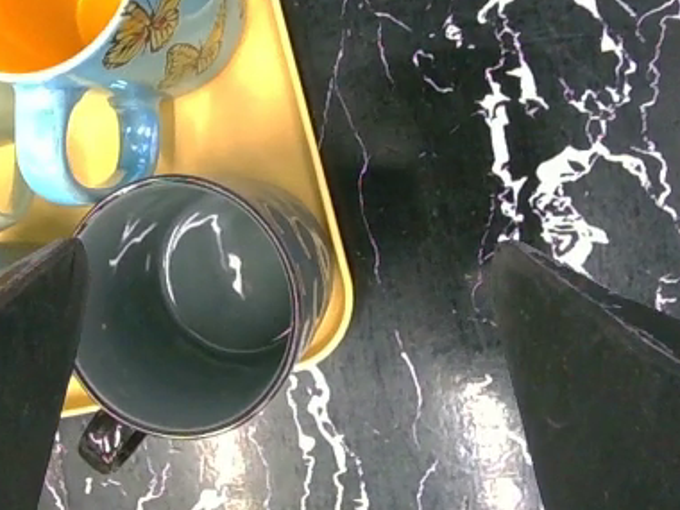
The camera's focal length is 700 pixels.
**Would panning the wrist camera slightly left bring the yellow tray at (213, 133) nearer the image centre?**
yes

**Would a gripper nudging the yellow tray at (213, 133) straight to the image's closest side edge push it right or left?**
left

